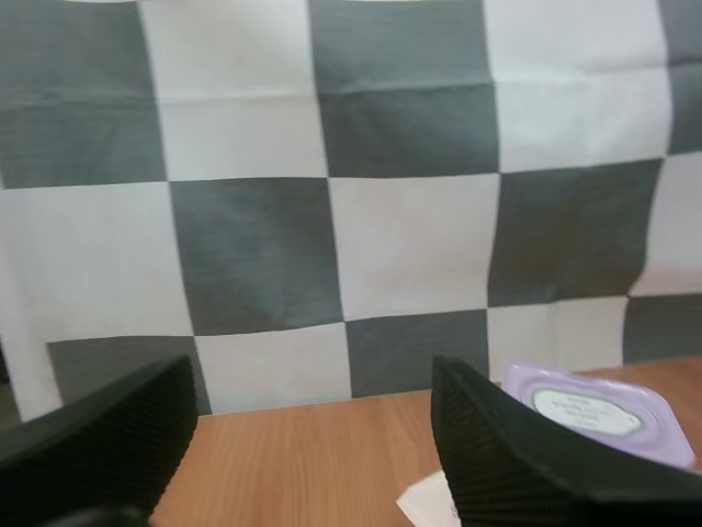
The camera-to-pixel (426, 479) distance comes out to 0.321 m.
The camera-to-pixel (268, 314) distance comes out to 0.440 m.
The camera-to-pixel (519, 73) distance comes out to 0.383 m.
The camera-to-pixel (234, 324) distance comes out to 0.435 m.
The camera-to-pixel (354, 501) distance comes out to 0.315 m.
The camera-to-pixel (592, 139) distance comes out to 0.409 m.
